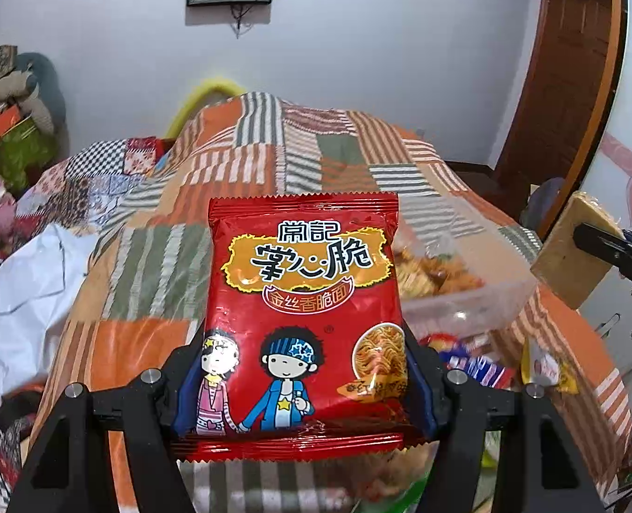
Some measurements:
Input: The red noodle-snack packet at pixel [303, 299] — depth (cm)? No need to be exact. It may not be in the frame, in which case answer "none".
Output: Roughly 10 cm from the viewpoint.
